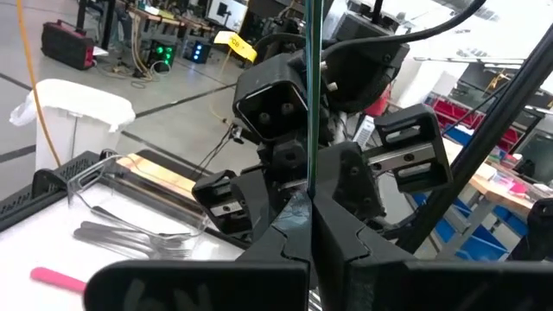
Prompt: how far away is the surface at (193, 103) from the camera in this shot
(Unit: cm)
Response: 406.5 centimetres

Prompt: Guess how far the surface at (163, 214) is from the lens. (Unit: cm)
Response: 66.5 centimetres

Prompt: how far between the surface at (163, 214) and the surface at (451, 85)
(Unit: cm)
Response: 612.0 centimetres

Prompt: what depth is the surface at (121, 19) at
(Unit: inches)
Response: 161.1 inches

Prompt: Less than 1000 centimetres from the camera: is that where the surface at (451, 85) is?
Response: yes

